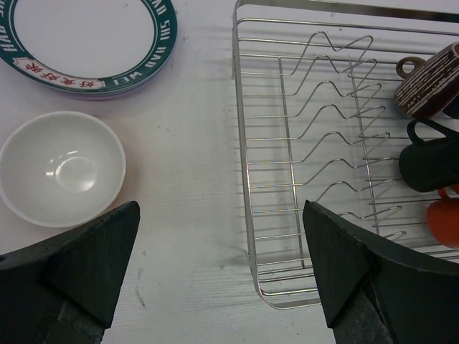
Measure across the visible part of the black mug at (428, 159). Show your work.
Physical span ≈ 9.1 cm
Edges: (428, 120), (428, 190)
Span in the image = 190 - 120 = 70 px
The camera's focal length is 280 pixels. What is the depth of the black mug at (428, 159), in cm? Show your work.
Distance = focal length · physical span / span in the image = 280 · 9.1 / 70 = 36.4 cm
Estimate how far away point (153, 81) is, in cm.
36.2
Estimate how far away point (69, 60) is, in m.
0.307
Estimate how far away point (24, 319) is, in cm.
6.8
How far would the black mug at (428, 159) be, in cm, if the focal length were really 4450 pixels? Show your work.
Distance = focal length · physical span / span in the image = 4450 · 9.1 / 70 = 578.5 cm
